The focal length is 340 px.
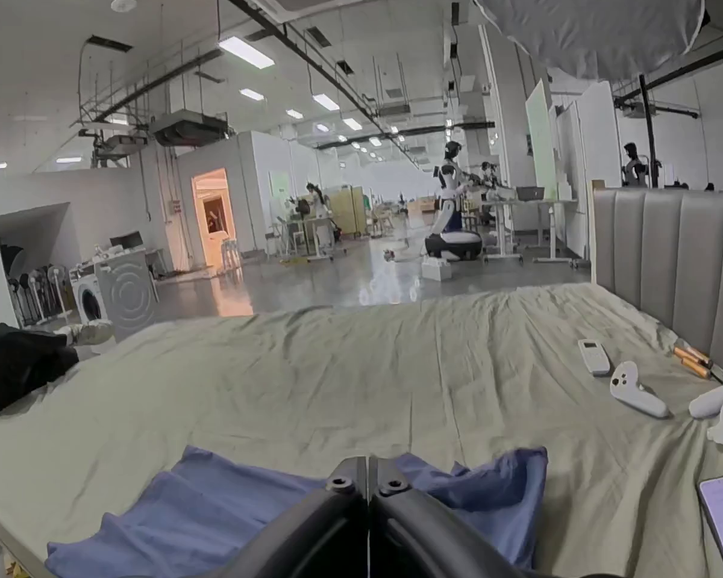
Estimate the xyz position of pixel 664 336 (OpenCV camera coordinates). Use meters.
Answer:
(0.712, 0.096, 0.588)

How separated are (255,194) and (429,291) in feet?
18.05

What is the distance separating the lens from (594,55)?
851 mm

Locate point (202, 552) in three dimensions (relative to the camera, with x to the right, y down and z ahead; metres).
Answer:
(-0.197, 0.314, 0.301)

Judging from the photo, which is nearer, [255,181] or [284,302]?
[284,302]

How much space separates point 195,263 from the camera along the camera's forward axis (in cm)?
763.6

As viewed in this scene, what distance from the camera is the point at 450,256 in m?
4.08

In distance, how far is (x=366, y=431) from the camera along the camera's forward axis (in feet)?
1.72

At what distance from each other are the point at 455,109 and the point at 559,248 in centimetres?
460.0

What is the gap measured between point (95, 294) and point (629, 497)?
3238mm

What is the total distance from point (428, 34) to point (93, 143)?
25.552 ft

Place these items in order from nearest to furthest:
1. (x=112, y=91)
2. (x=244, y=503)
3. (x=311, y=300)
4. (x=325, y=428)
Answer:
1. (x=244, y=503)
2. (x=325, y=428)
3. (x=311, y=300)
4. (x=112, y=91)

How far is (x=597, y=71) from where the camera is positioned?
2.949ft

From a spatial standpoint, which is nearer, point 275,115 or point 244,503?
point 244,503

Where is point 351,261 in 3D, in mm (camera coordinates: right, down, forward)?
(-158, -436, 5415)

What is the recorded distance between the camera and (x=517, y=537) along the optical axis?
26.0cm

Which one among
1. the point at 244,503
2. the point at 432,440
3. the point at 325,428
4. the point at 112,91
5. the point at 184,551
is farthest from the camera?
the point at 112,91

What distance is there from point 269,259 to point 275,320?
6102mm

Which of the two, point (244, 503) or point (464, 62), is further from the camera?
point (464, 62)

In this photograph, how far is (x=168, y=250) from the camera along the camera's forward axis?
7.14 metres

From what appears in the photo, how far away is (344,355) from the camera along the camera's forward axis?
824 mm

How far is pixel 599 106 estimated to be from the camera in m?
2.15

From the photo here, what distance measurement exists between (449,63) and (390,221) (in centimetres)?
397.0
